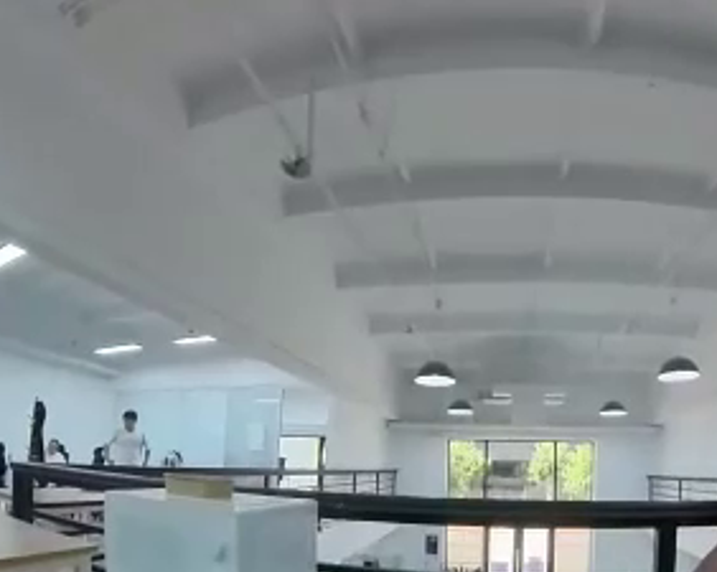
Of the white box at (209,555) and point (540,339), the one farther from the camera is point (540,339).
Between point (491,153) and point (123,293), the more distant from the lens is point (491,153).
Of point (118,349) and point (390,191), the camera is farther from point (118,349).
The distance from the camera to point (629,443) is 4.72 metres.
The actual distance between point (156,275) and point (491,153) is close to 2.92 metres.
